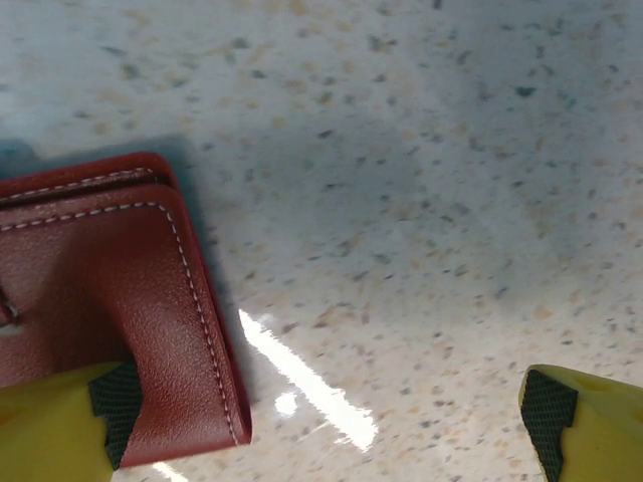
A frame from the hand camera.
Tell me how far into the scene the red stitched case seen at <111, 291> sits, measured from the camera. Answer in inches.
around 3.6 inches

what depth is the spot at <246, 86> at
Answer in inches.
around 3.4 inches

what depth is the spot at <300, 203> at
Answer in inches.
around 3.7 inches

